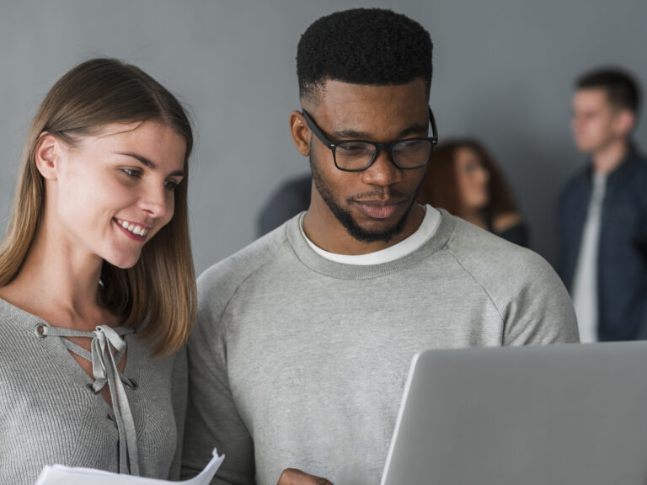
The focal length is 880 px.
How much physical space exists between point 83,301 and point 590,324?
2348 millimetres

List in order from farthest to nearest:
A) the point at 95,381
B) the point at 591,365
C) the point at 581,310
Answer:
the point at 581,310
the point at 95,381
the point at 591,365

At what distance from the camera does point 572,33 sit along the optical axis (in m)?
3.62

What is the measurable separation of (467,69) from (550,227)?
754 mm

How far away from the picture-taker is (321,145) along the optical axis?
51.9 inches

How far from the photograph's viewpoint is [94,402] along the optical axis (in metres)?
1.26

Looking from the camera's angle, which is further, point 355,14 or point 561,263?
point 561,263

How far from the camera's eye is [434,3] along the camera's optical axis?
3618 mm

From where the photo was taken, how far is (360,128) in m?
1.26

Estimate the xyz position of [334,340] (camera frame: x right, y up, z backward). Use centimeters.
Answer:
(2, -15, -135)

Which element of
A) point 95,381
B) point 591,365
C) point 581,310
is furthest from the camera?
point 581,310

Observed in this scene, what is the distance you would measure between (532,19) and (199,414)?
2704mm

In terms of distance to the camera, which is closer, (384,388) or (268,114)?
(384,388)

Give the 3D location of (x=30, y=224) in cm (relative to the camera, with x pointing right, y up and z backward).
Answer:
(-44, 3, -133)

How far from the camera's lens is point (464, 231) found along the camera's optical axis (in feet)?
4.62

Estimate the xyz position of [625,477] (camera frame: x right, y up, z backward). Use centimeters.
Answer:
(39, -31, -113)

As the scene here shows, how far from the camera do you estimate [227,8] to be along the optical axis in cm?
348

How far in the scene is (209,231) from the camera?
348 cm

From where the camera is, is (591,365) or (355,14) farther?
(355,14)

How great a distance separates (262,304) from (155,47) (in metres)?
2.23

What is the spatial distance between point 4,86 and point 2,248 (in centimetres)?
218

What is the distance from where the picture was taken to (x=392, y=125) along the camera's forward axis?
4.13ft

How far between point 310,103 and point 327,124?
61 mm
